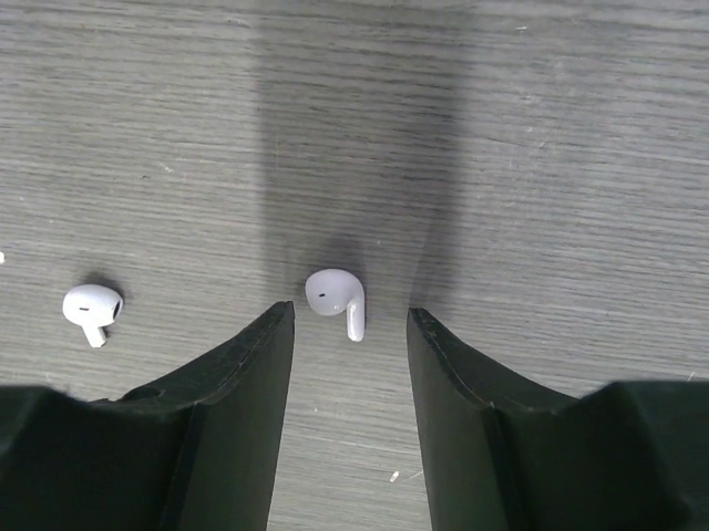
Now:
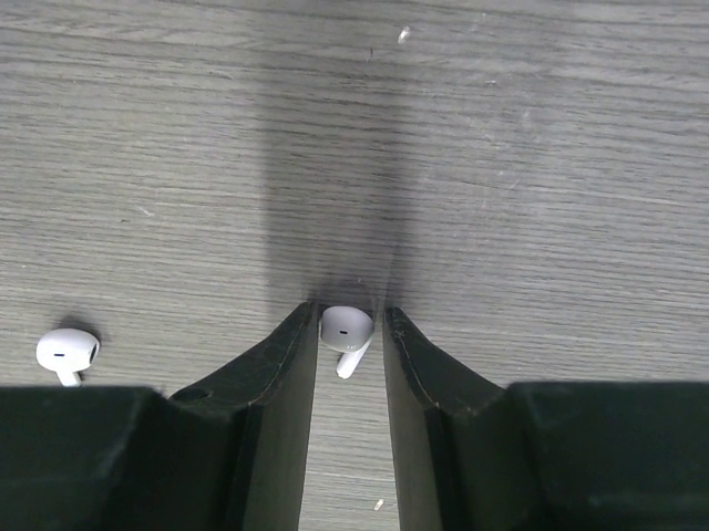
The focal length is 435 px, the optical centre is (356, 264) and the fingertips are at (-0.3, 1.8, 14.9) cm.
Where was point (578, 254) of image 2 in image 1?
[612, 221]
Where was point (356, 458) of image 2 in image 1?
[372, 428]
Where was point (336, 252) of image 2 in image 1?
[355, 213]
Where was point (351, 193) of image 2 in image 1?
[371, 149]
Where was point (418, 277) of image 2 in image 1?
[439, 241]
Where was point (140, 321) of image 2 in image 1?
[161, 279]
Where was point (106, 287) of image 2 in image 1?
[129, 244]
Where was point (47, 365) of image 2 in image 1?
[73, 319]
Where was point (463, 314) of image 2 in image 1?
[486, 282]
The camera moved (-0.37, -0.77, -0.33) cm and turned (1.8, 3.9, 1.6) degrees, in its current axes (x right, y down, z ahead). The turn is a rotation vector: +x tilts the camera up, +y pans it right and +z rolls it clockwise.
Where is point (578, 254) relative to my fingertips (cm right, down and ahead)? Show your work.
Match in image 1: (612, 221)
Lens distortion: small
Corrected for the turn = (612, 221) rotated by (-1.8, -3.9, -1.6) degrees = (572, 230)
Shift in y = 230 − 254 = -24 px
Pixels from centre = 230 − 264 = -34 px
Depth = (focal length × move down − pixels from centre × move ahead) ÷ shift = (435 × (-0.77) − (-34) × (-0.33)) ÷ (-24) = (-334.95 − 11.22) ÷ (-24) = -346.17 ÷ (-24) = 14.4 cm
Right of the camera = (x − centre x) × depth ÷ focal length = (578 − 356) × 14.4 ÷ 435 = 7.3 cm
Down from the camera = (y − centre y) × depth ÷ focal length = (254 − 264) × 14.4 ÷ 435 = -0.3 cm
Offset = (right, down, depth) − fingertips = (7.3, -0.3, 14.4) − (-0.3, 1.8, 14.9) = (7.6, -2.1, -0.5) cm
Is that point where the fingertips would close? no
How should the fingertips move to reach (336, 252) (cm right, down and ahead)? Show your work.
Match in image 1: (355, 213)
Lens distortion: small
Corrected for the turn = (355, 213) rotated by (-1.8, -3.9, -1.6) degrees = (324, 227)
Shift in y = 227 − 252 = -25 px
Pixels from centre = 227 − 264 = -37 px
Depth = (focal length × move down − pixels from centre × move ahead) ÷ shift = (435 × (-0.77) − (-37) × (-0.33)) ÷ (-25) = (-334.95 − 12.21) ÷ (-25) = -347.16 ÷ (-25) = 13.9 cm
Right of the camera = (x − centre x) × depth ÷ focal length = (336 − 356) × 13.9 ÷ 435 = -0.6 cm
Down from the camera = (y − centre y) × depth ÷ focal length = (252 − 264) × 13.9 ÷ 435 = -0.4 cm
Offset = (right, down, depth) − fingertips = (-0.6, -0.4, 13.9) − (-0.3, 1.8, 14.9) = (-0.3, -2.2, -1.0) cm
Is that point where the fingertips would close? no
